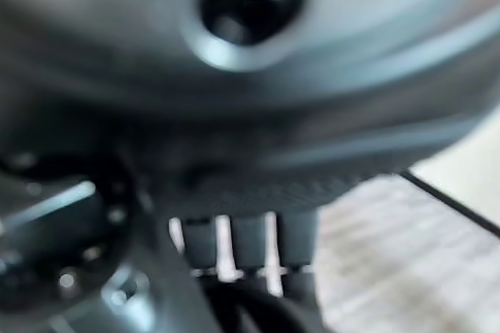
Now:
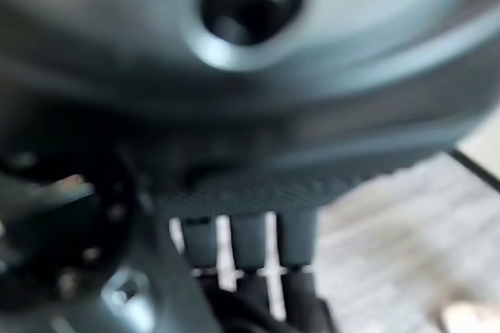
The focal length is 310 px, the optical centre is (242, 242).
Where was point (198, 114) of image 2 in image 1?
on the gripper
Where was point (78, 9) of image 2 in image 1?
on the gripper
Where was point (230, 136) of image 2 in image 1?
on the gripper
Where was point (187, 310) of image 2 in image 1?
on the gripper
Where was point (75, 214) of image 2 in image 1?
on the gripper
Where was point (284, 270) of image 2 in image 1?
on the gripper
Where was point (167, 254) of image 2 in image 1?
on the gripper
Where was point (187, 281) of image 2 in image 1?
on the gripper
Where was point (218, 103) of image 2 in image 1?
on the gripper
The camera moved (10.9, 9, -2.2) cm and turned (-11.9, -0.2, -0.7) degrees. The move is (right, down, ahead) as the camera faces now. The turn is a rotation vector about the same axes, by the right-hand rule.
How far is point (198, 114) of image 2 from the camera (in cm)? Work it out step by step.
Match in image 1: it moves with the camera, so can't triangulate
Depth by eye ≈ 5.2 cm
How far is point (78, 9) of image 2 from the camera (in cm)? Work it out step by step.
Match in image 1: it moves with the camera, so can't triangulate
Depth by eye ≈ 4.1 cm
